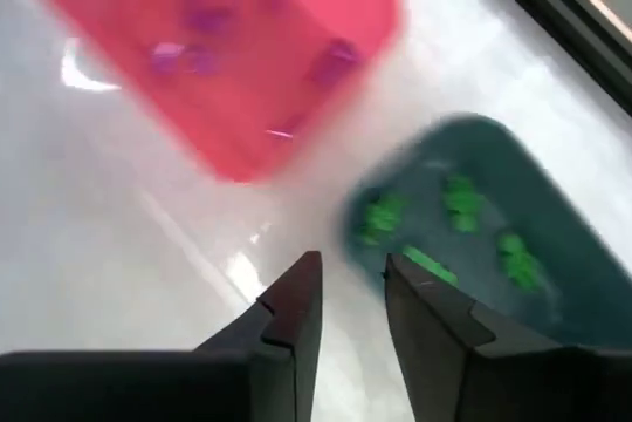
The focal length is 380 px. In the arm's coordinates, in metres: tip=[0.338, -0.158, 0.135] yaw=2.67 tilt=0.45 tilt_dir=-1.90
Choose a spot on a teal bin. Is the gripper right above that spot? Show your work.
Teal bin: at (583, 306)
Going straight down, the gripper lands at: (357, 256)
Gap right in the image: about 0.126 m
Gap up in the image: about -0.028 m
Image right, in the arm's axes = (cos(yaw), sin(yaw)) = (cos(2.67), sin(2.67)) = (-0.891, 0.454)
Image up, in the arm's axes = (-sin(yaw), cos(yaw)) = (-0.454, -0.891)
Move = gap right * image right + gap up * image up = 0.126 * (-0.891, 0.454) + (-0.028) * (-0.454, -0.891) = (-0.100, 0.082) m
New position = tip + move = (0.338, -0.158) + (-0.100, 0.082) = (0.238, -0.076) m
Length of the move = sqrt((-0.100)^2 + 0.082^2) = 0.129 m
Lined up (within 0.02 m)? 0.129 >= 0.02, so no
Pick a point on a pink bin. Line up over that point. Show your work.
Pink bin: at (242, 66)
Going straight down, the gripper lands at: (357, 256)
Gap right in the image: about -0.073 m
Gap up in the image: about 0.122 m
Image right, in the arm's axes = (cos(yaw), sin(yaw)) = (cos(2.67), sin(2.67)) = (-0.891, 0.454)
Image up, in the arm's axes = (-sin(yaw), cos(yaw)) = (-0.454, -0.891)
Move = gap right * image right + gap up * image up = -0.073 * (-0.891, 0.454) + 0.122 * (-0.454, -0.891) = (0.010, -0.142) m
New position = tip + move = (0.338, -0.158) + (0.010, -0.142) = (0.348, -0.300) m
Length of the move = sqrt(0.010^2 + (-0.142)^2) = 0.142 m
Lined up before moving (within 0.02 m)? 0.142 >= 0.02, so no
